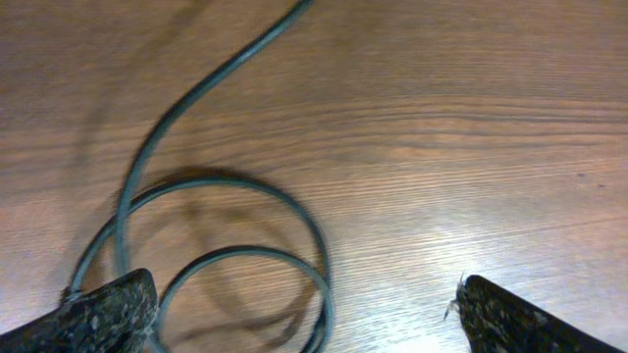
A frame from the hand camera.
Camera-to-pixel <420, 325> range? approx. 23.5 cm
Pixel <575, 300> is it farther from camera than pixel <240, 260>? yes
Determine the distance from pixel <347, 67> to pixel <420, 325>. approx. 19.2 cm
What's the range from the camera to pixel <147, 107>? approx. 17.7 cm
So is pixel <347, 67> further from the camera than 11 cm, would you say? yes
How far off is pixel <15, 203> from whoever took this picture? approx. 16.4 cm
